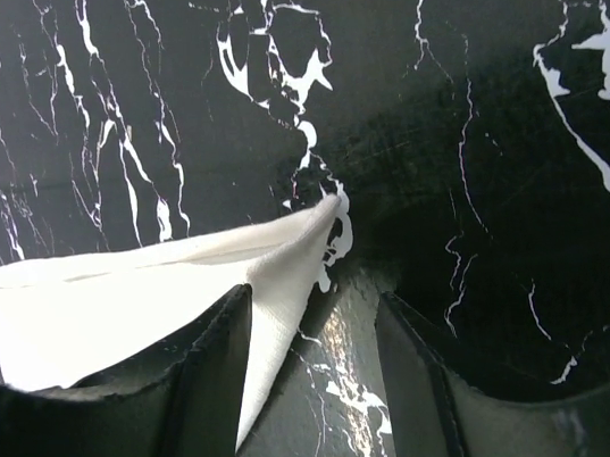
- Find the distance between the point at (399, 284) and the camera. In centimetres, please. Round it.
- Around 15 centimetres.
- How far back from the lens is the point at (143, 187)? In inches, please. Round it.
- Around 9 inches.
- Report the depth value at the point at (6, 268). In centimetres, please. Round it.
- Around 39 centimetres.
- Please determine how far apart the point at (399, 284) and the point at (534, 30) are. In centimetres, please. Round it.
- Around 8 centimetres.
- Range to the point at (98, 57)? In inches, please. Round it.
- Around 9 inches.
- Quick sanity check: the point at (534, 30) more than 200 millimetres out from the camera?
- No.
